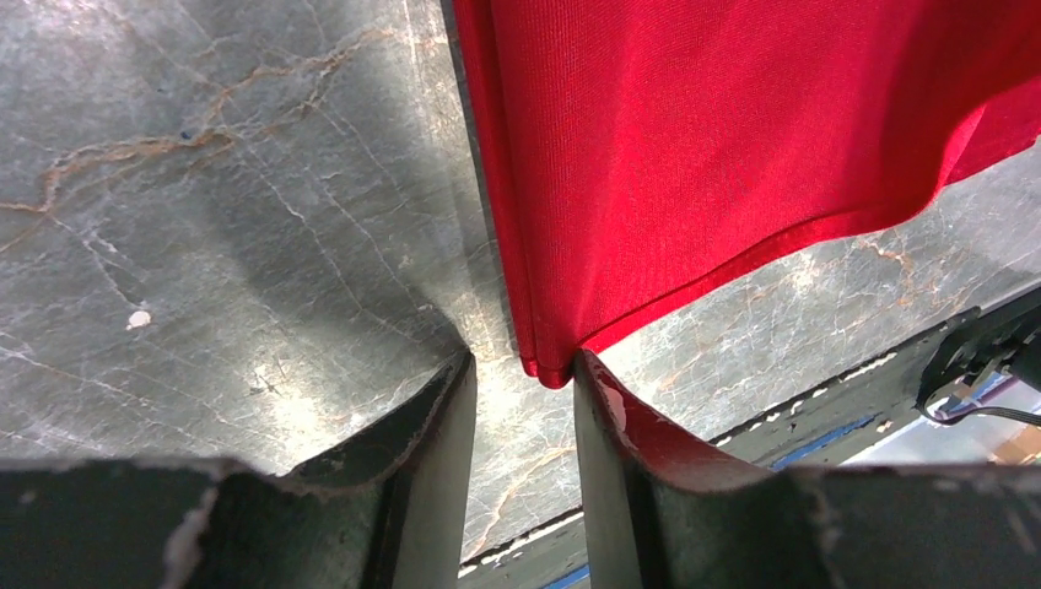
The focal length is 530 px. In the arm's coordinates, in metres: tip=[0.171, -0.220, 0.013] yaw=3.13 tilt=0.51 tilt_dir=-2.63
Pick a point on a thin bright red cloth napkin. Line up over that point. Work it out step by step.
Thin bright red cloth napkin: at (713, 134)
Spot straight below the gripper: (514, 351)
Gap right in the picture ≈ 0.057 m
Gap up in the picture ≈ 0.056 m
Picture right, in the arm's axes = (cos(yaw), sin(yaw)) = (cos(3.13), sin(3.13)) = (-1.000, 0.012)
Picture up, in the arm's axes = (-sin(yaw), cos(yaw)) = (-0.012, -1.000)
Move = gap right × picture right + gap up × picture up = 0.057 × (-1.000, 0.012) + 0.056 × (-0.012, -1.000) = (-0.058, -0.055) m
Target = tip + move = (0.171, -0.220) + (-0.058, -0.055) = (0.113, -0.275) m
Distance to move = √((-0.058)² + (-0.055)²) = 0.080 m
Lined up to begin with (within 0.02 m)? 0.080 ≥ 0.02, so no
